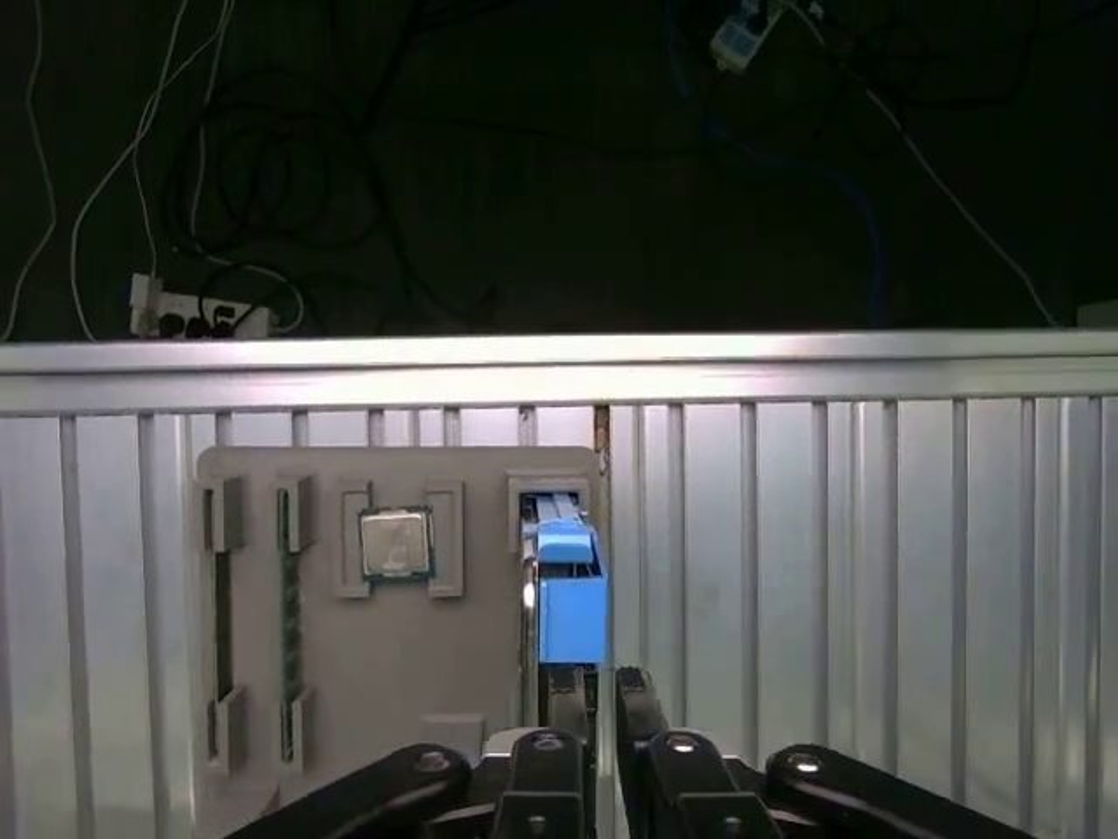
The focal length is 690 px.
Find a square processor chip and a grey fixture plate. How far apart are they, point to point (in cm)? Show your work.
Square processor chip: pixel (397, 542), depth ≈ 34.6 cm
Grey fixture plate: pixel (437, 675), depth ≈ 36.2 cm
Difference in the image plane ≈ 7.4 cm
Depth difference = 36.2 - 34.6 = 1.6 cm
Distance = sqrt(difference in the image plane^2 + depth difference^2) = sqrt(7.4^2 + 1.6^2) = 7.6 cm
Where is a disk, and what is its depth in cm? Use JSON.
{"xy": [570, 612], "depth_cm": 21.2}
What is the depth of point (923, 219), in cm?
122.7
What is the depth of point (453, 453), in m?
0.360
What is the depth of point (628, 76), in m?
1.187
